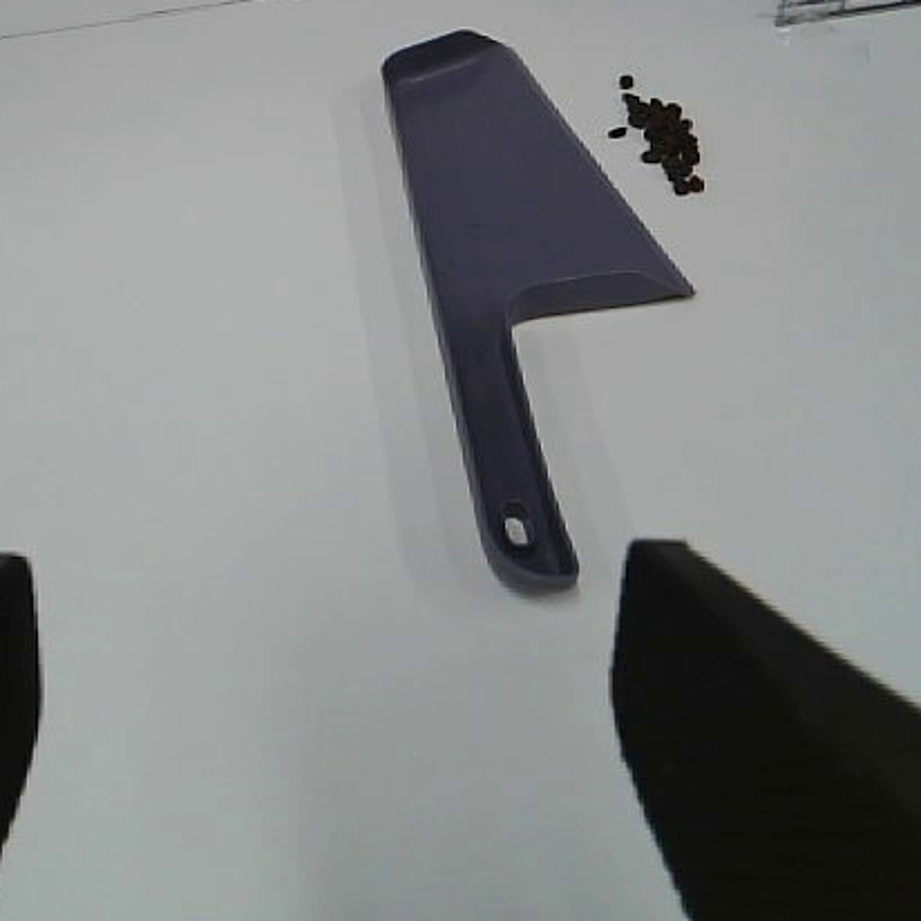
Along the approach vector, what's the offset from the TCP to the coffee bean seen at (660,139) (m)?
0.414 m forward.

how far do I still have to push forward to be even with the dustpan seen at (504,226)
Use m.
Close to 0.373 m.

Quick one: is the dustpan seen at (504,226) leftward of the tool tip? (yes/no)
No.

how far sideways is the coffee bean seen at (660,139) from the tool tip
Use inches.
From here, 6.5 in right.

